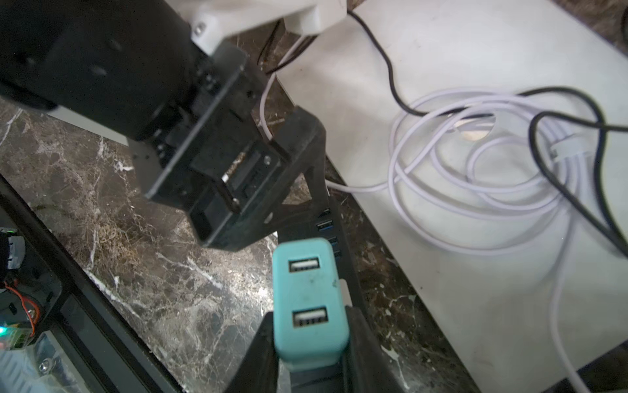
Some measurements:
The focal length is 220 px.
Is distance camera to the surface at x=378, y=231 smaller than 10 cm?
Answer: no
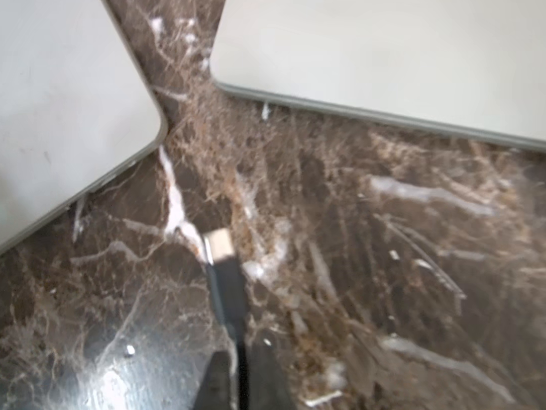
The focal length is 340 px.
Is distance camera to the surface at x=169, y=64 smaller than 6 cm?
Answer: no
